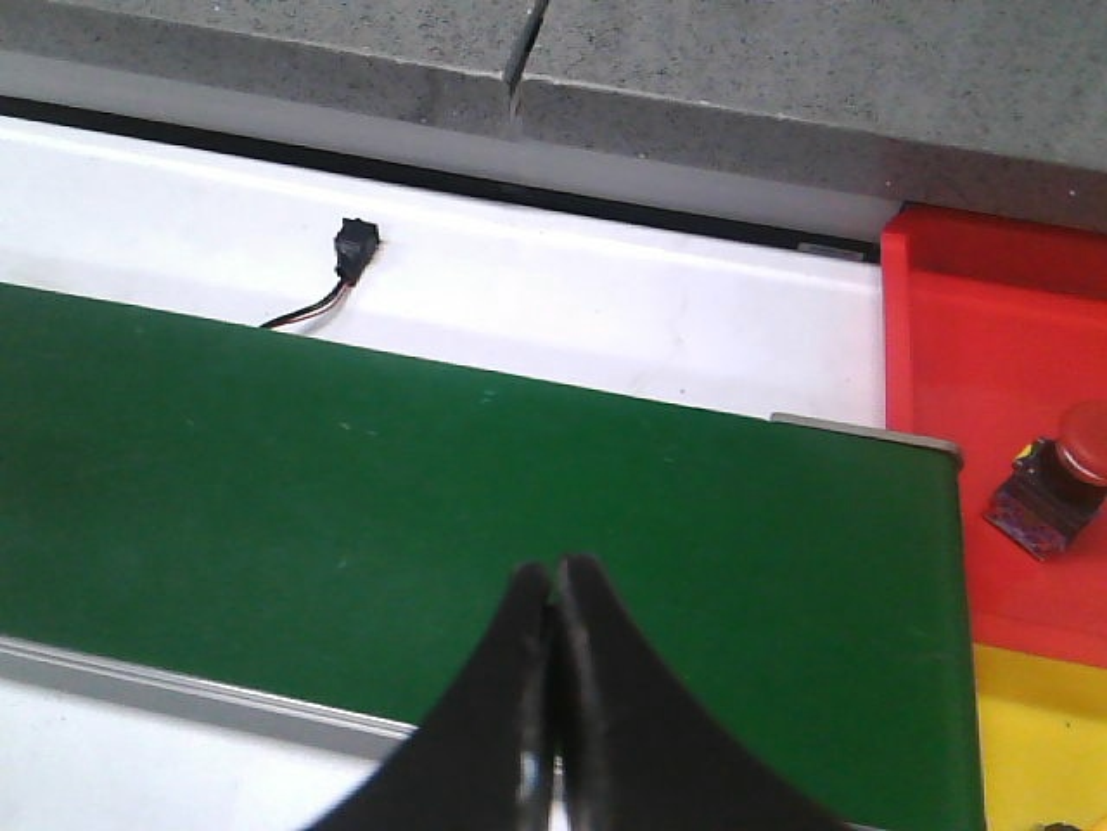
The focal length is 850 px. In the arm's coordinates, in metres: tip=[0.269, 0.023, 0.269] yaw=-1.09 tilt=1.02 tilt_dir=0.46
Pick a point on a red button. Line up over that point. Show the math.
Red button: at (1081, 442)
Going straight down, the gripper lands: below the image
Offset right in the image ~ 0.215 m
Offset up in the image ~ 0.149 m
Image right, in the arm's axes = (cos(yaw), sin(yaw)) = (cos(-1.09), sin(-1.09)) = (0.462, -0.887)
Image up, in the arm's axes = (-sin(yaw), cos(yaw)) = (0.887, 0.462)
Move = offset right * image right + offset up * image up = 0.215 * (0.462, -0.887) + 0.149 * (0.887, 0.462) = (0.231, -0.122) m
Goal = tip + move = (0.269, 0.023) + (0.231, -0.122) = (0.500, -0.099) m
Length of the move = sqrt(0.231**2 + (-0.122)**2) = 0.261 m
Lined up to begin with (within 0.02 m)? 0.261 >= 0.02, so no
